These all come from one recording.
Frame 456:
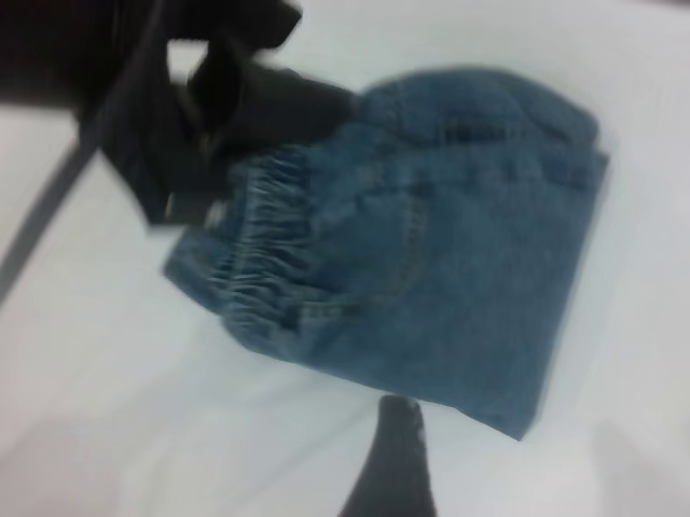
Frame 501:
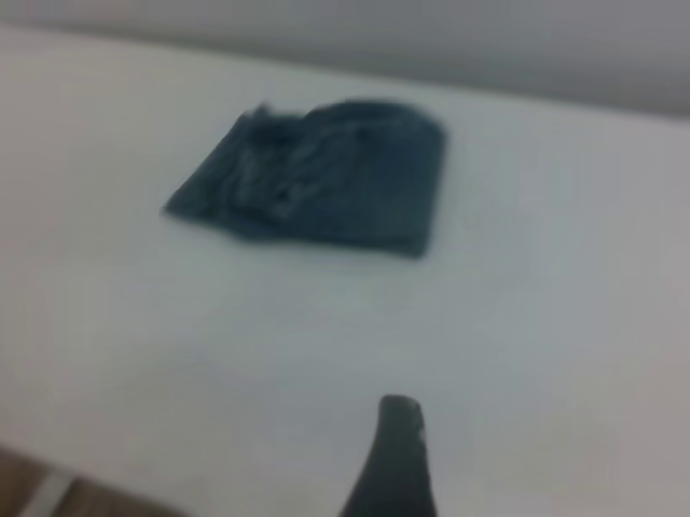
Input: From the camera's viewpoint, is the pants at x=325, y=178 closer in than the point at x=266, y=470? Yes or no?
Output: No
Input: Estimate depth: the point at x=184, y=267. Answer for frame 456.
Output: 50.1 cm
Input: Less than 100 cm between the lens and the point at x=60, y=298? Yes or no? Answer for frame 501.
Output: Yes
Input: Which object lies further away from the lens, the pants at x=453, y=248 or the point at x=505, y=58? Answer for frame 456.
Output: The point at x=505, y=58
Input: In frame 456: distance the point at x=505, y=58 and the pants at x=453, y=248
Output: 16.0 cm
